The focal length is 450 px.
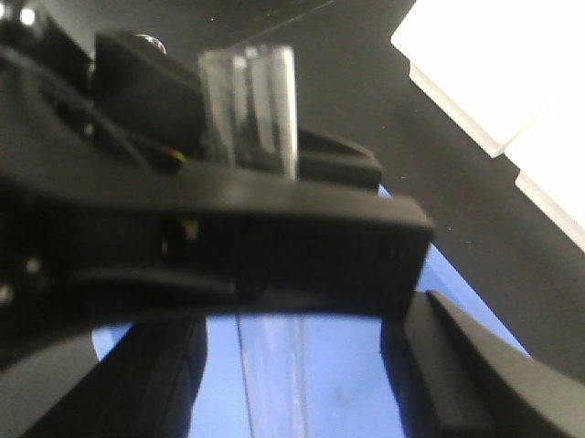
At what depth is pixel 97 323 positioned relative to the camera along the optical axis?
73mm

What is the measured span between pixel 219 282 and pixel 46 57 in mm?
55

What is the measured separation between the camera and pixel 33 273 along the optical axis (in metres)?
0.065

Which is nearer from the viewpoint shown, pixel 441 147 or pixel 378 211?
pixel 378 211

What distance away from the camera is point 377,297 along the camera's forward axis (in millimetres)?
82

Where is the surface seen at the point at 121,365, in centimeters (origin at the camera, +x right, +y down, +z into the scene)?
(-3.1, 2.9, 8.3)

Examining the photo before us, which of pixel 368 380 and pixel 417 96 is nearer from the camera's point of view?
pixel 368 380

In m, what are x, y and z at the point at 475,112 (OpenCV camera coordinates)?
(0.153, -0.077, 0.379)

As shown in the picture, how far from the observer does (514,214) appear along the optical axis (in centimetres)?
39.7

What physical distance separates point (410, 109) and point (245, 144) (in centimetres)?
40.4

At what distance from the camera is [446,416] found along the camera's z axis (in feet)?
0.238

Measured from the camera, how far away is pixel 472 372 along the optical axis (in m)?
0.083

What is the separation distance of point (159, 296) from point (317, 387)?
297 millimetres

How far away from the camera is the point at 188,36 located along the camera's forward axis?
53.5 centimetres

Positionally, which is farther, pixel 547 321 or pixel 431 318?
pixel 547 321

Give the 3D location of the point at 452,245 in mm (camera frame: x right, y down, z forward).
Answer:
(136, 34, 385)

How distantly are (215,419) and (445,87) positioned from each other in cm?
32.5

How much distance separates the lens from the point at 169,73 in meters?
0.116

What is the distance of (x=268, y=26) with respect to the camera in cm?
53.5

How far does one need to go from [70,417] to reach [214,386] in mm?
290

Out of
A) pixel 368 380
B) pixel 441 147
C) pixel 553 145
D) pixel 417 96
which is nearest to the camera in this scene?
pixel 368 380

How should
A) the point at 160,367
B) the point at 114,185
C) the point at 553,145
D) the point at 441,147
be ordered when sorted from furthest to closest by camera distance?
the point at 441,147
the point at 553,145
the point at 160,367
the point at 114,185
